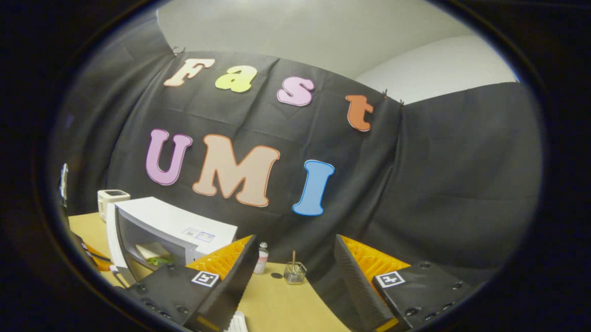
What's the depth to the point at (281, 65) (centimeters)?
85.6 cm.
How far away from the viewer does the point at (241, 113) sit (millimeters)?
761 mm.
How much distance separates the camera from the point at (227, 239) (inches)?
18.0 in.
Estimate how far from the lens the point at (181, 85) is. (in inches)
25.5 in.
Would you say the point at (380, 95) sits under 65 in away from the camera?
Yep.
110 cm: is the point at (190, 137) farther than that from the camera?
Nope.
